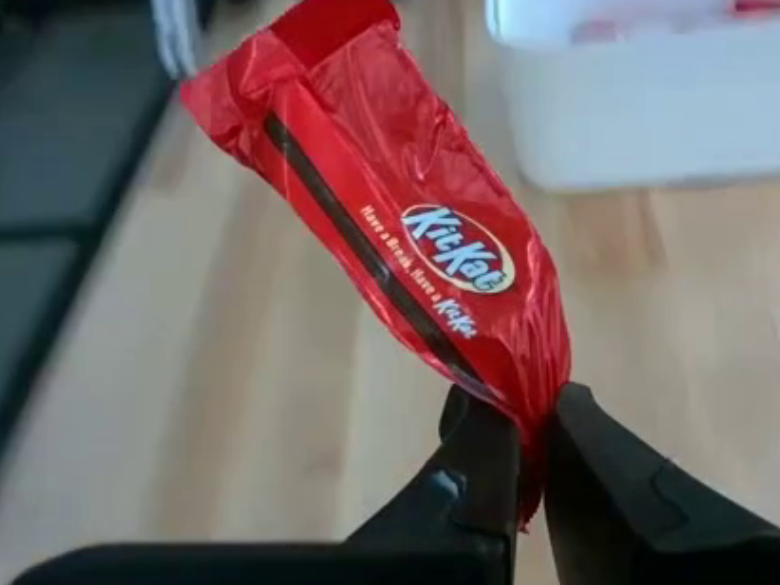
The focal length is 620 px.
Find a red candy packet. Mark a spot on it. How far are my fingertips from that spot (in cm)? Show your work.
Where the fingertips would meet: pixel (542, 416), depth ≈ 10.9 cm
Red candy packet: pixel (317, 105), depth ≈ 9.4 cm
Ahead = object depth - fingertip depth = 9.4 - 10.9 = -1.5 cm
Right of the fingertips ≈ -3.5 cm
Down from the fingertips ≈ -5.0 cm
Distance = √(ahead² + right² + down²) = √((-1.5)² + (-3.5)² + (-5.0)²) = 6.3 cm
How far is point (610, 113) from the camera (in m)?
0.255
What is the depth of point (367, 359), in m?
0.253
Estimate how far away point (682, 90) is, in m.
0.245
